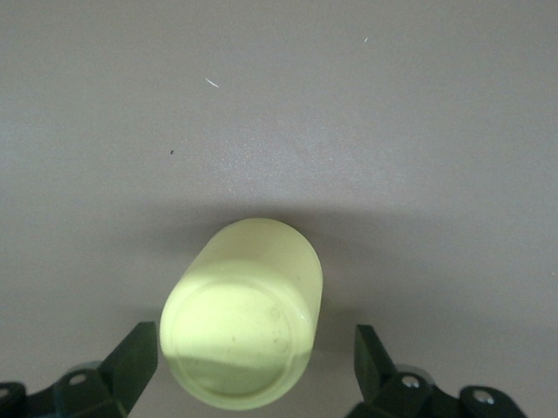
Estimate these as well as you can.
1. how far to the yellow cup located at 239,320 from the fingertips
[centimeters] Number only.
5.3
